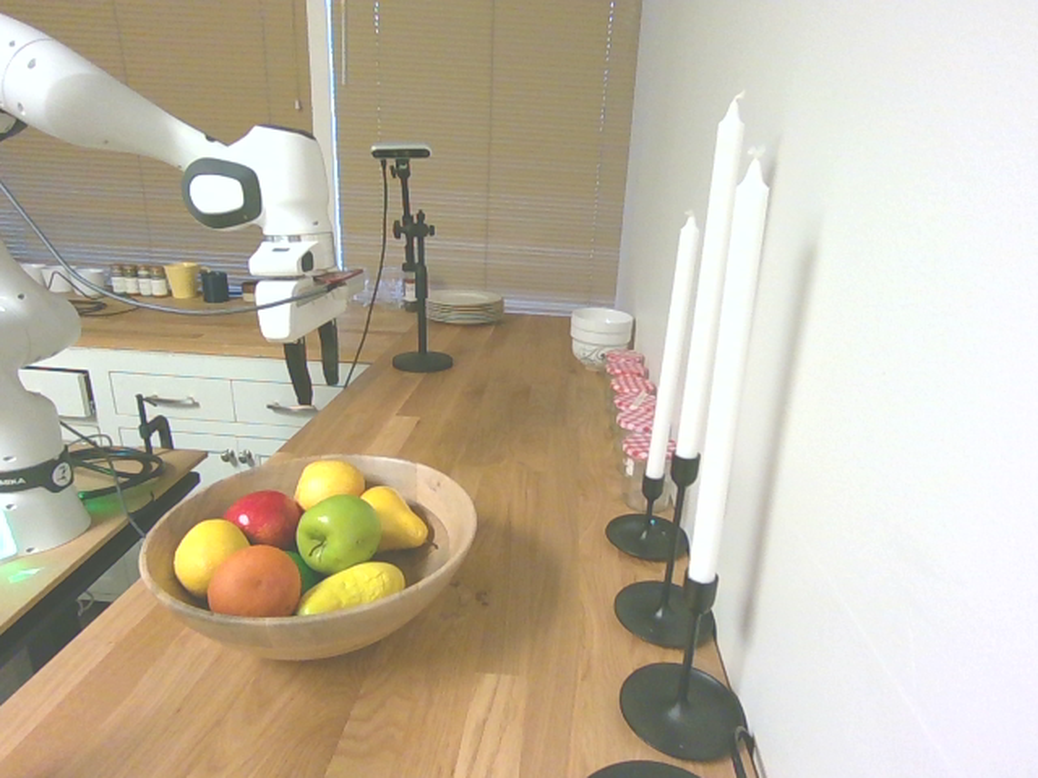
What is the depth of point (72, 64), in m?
0.764
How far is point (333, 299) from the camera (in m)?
0.892
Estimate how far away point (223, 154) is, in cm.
77.1
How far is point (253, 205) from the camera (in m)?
0.771
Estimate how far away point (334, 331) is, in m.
0.917
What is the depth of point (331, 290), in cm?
88.7
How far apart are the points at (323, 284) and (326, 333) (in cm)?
7.5
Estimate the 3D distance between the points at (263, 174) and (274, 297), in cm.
15.2
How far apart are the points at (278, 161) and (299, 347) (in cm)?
22.5
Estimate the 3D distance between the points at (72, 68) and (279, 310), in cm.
38.3
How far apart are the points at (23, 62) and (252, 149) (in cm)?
27.8
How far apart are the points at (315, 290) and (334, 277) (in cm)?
6.8
